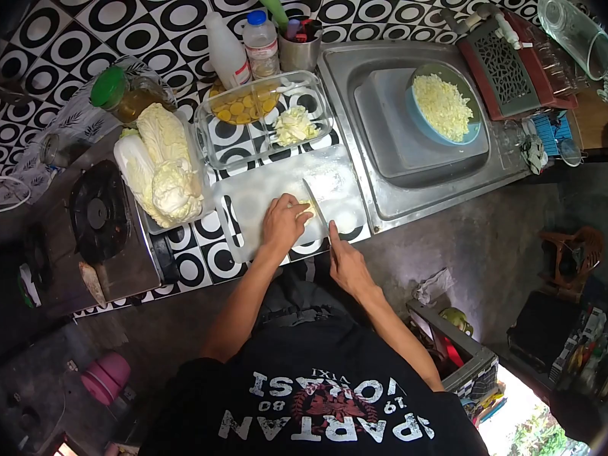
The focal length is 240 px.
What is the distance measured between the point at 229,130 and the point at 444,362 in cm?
141.5

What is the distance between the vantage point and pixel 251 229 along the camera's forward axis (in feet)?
1.728

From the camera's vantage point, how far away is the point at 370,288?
0.422 meters

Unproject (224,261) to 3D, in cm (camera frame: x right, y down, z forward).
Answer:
(-18.8, 8.0, 53.2)

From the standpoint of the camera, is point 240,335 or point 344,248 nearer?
point 240,335

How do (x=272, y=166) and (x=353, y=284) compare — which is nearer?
(x=353, y=284)

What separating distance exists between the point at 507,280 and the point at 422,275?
923 mm

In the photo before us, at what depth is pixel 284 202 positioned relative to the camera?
466 millimetres

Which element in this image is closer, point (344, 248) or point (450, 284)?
point (344, 248)

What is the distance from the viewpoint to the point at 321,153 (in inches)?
20.38

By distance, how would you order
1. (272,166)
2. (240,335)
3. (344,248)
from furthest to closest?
(272,166)
(344,248)
(240,335)

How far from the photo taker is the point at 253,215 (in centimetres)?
52.0

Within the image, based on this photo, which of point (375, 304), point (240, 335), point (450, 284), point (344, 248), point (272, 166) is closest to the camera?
point (240, 335)

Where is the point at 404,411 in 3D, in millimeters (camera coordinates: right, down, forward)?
(124, 226, 202)

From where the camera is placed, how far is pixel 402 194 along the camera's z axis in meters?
0.533

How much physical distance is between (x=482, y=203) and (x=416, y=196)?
4.427 ft

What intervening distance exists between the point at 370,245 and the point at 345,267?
101.7 cm

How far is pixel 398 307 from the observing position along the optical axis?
1429 millimetres

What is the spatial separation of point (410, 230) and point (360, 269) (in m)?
1.118

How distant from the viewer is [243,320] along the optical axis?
0.363m

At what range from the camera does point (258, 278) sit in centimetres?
40.1

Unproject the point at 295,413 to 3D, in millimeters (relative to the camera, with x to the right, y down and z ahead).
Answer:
(-10, 214, 207)

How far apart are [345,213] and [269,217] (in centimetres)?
17.7
